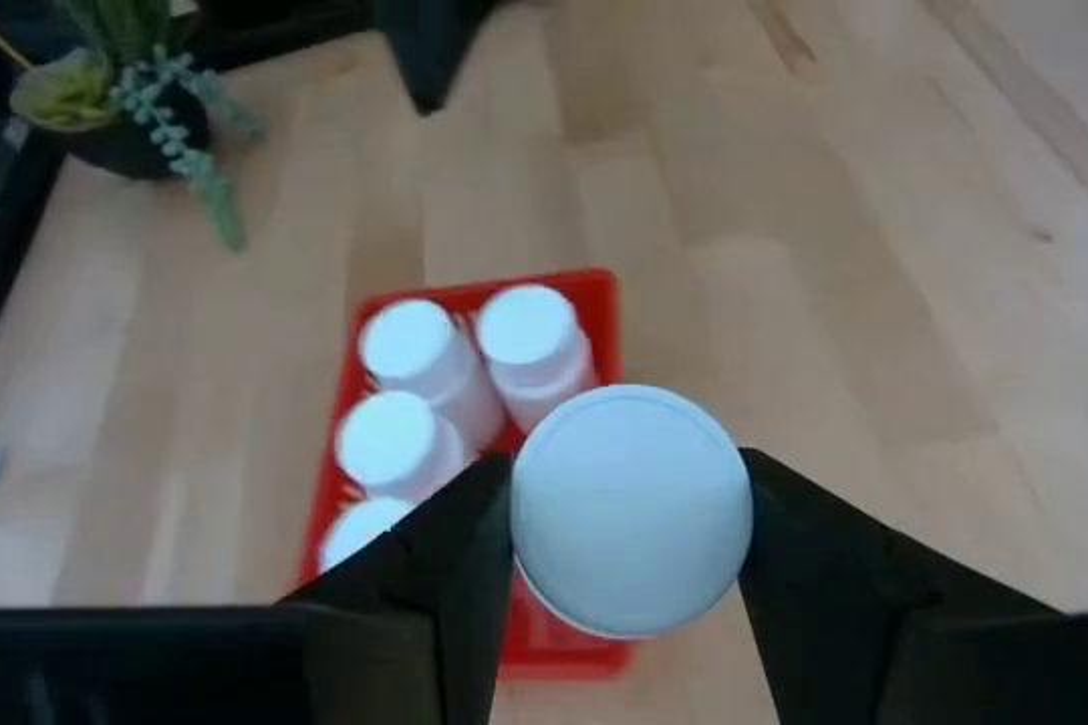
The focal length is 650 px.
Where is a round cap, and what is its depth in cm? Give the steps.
Location: (631, 508)
Edges: (631, 385), (631, 639)
Span in the image = 639 - 385 = 254 px
Actual span: about 3.5 cm
Distance from the camera = focal length * actual span / span in the image = 650 * 3.5 / 254 = 9.0 cm
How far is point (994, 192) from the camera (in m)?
0.318
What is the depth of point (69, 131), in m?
0.409
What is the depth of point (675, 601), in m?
0.086
